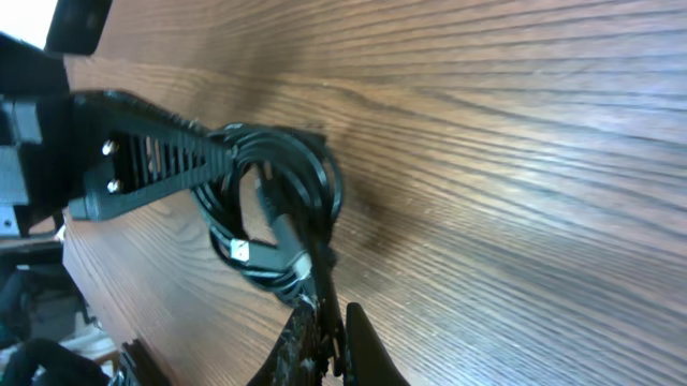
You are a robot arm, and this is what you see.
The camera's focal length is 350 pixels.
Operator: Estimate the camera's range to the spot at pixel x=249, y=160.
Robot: Around 19.6 centimeters.
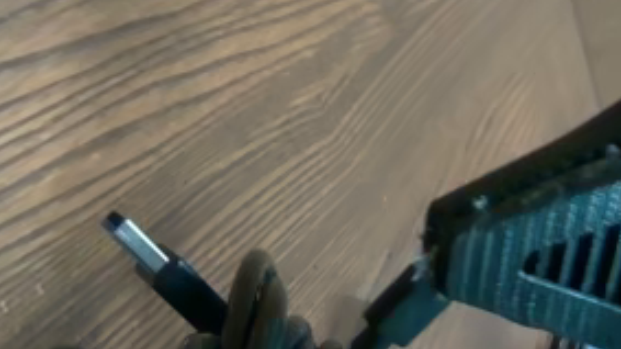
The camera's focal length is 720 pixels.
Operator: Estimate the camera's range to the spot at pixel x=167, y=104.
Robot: Around 25.6 centimeters.
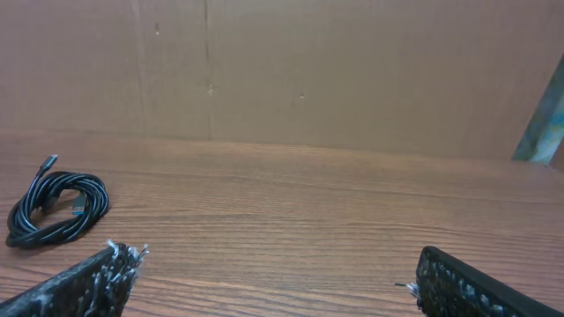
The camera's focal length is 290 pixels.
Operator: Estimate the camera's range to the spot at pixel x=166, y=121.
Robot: Around 63.0 centimeters.
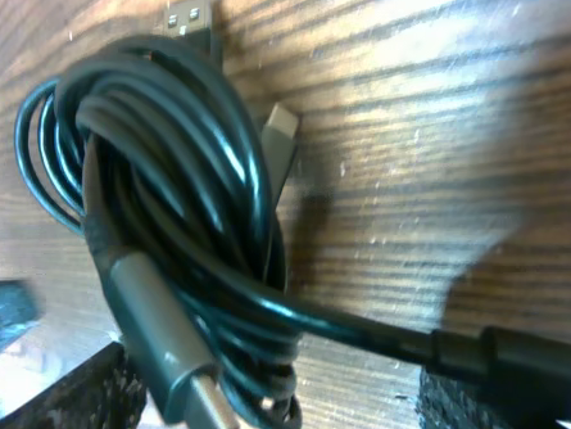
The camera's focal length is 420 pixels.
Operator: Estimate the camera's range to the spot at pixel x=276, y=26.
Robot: Around 10.2 centimeters.
